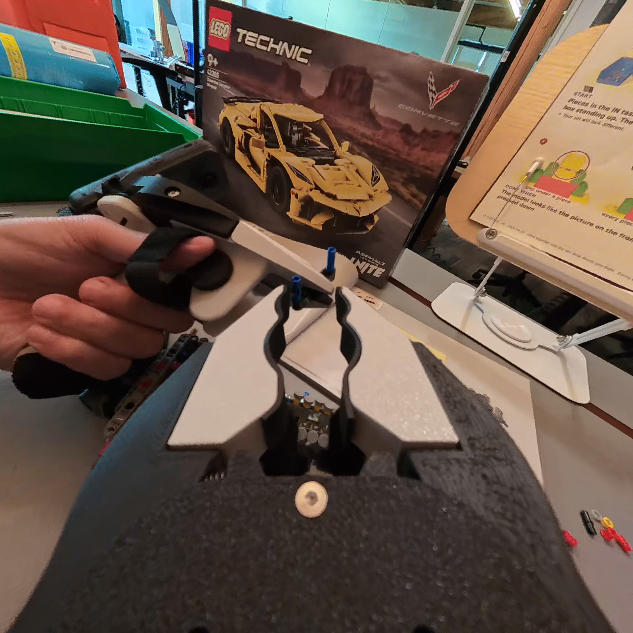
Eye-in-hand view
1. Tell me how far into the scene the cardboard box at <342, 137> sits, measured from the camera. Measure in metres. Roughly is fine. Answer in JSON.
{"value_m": 0.35}
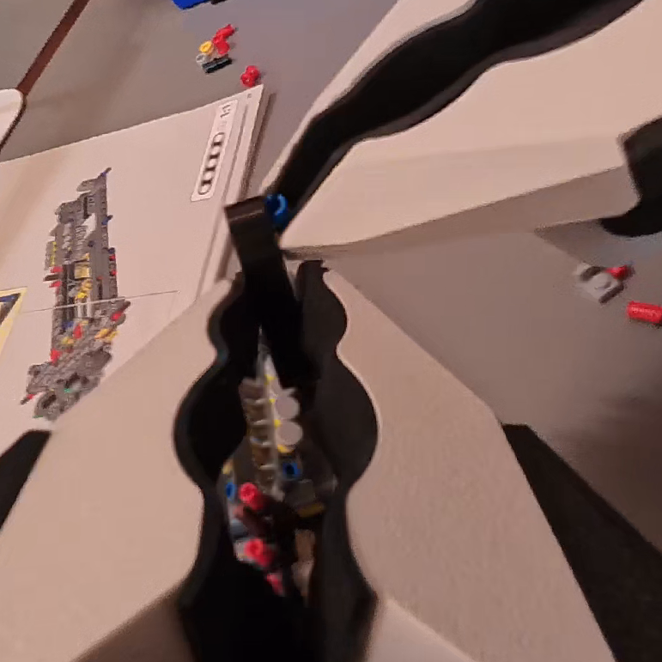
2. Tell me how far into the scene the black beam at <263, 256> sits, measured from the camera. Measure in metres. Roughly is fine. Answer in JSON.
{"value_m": 0.13}
